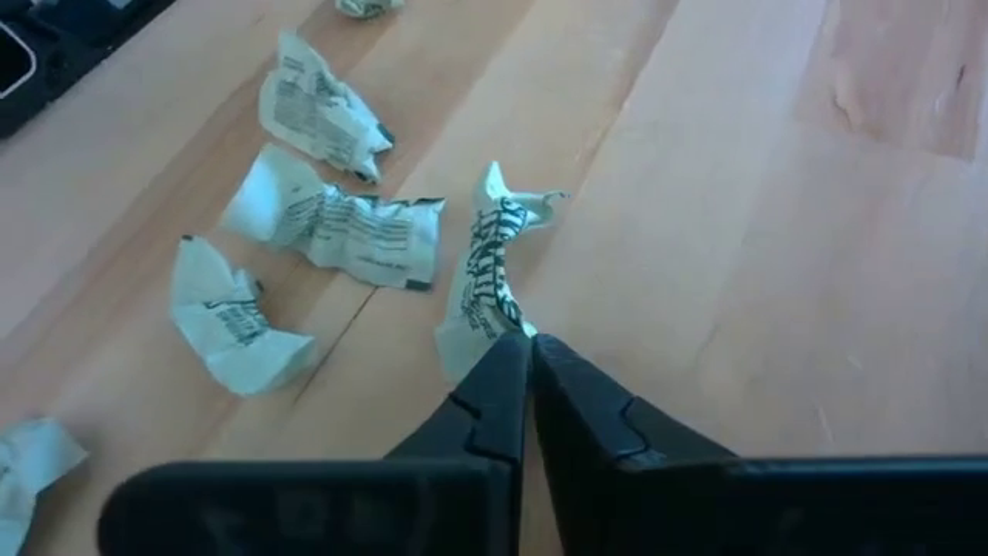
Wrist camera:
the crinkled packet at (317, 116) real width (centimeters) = 2.3
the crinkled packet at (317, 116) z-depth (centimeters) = 14.1
